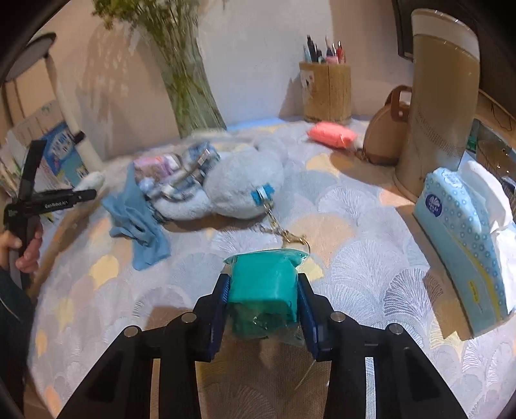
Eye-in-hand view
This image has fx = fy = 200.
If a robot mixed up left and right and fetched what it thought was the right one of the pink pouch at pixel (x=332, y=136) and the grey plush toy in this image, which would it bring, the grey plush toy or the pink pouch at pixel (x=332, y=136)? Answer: the grey plush toy
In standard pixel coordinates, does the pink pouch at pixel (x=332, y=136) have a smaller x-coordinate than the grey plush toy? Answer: no
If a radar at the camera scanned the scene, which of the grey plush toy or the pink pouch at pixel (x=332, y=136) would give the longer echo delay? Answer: the pink pouch
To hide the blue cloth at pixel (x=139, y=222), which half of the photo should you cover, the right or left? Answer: left
